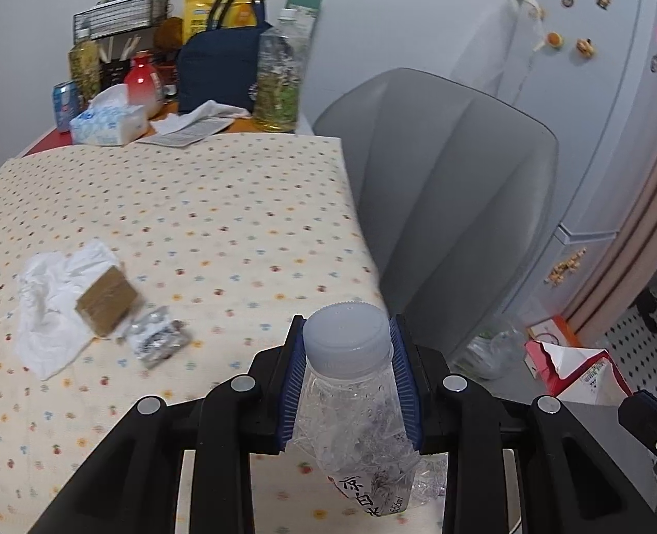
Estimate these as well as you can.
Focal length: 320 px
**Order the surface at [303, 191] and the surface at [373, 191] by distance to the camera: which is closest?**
The surface at [303, 191] sits closer.

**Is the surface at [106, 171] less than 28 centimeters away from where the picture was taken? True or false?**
false

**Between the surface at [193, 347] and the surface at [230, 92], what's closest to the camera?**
The surface at [193, 347] is in front.

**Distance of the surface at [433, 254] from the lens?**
Close to 53.0 centimeters.

